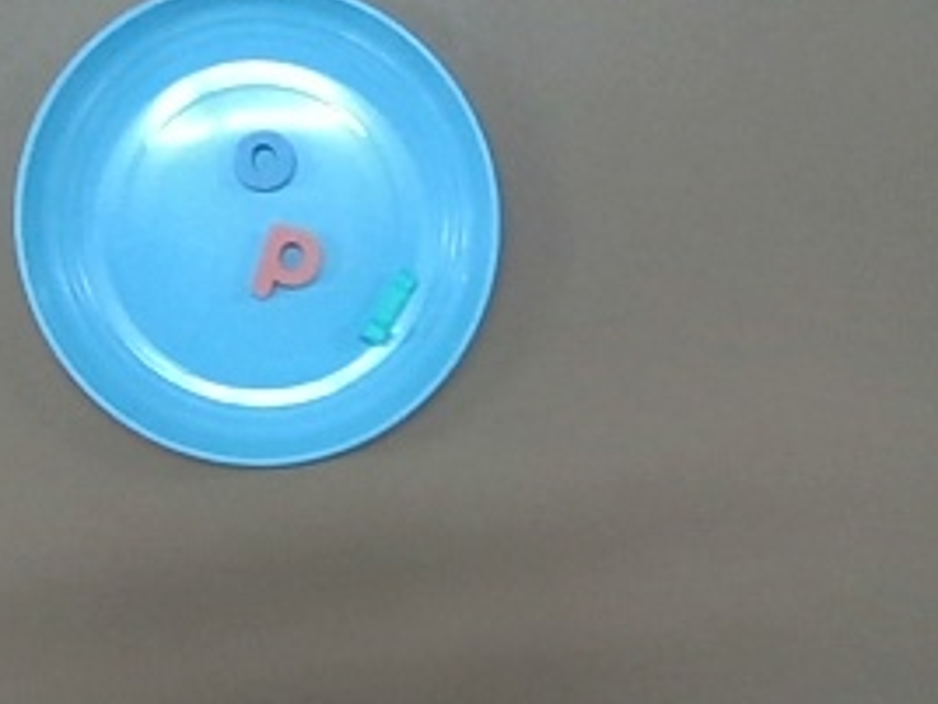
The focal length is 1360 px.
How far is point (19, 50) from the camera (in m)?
0.564
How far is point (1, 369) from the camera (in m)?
0.586
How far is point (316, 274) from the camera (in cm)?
57.9
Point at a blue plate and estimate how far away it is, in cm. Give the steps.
Position in the image: (253, 187)
Edges: (19, 222), (498, 222)
Size in the image = 498 - 19 = 479 px
True size ~ 19.7 cm
Depth = focal length * true size / size in the image = 1360 * 19.7 / 479 = 55.9 cm
